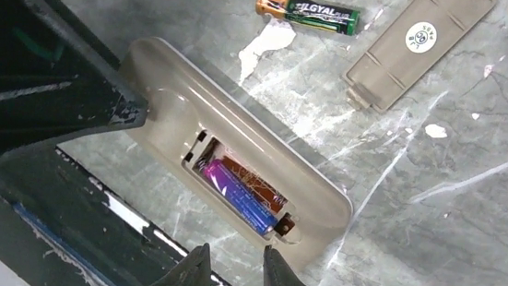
Q: I want to know the distance between the gripper fingertips and the blue-purple battery. [centimeters] Round it.
A: 5 centimeters.
Q: fingertips to the beige battery cover located at (451, 6), forward component along the tool axis only? [centimeters] Round it.
A: 7 centimeters.
Q: Which way is the beige battery cover located at (451, 6) from the fingertips, left or right, and how far? [centimeters] Round it.
A: Right by 8 centimeters.
